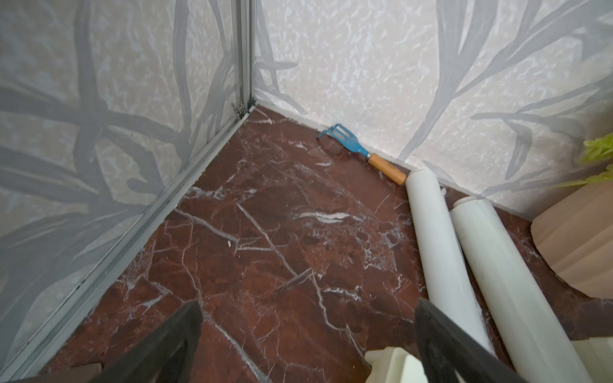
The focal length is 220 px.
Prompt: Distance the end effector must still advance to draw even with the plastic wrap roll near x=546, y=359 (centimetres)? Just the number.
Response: 8.2

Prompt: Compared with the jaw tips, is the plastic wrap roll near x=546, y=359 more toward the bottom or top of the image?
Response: bottom

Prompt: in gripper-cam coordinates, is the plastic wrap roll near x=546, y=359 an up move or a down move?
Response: down

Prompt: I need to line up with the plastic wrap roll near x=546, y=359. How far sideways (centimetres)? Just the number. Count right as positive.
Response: +29.1

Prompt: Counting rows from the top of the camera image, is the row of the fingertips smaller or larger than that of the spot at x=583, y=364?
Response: smaller

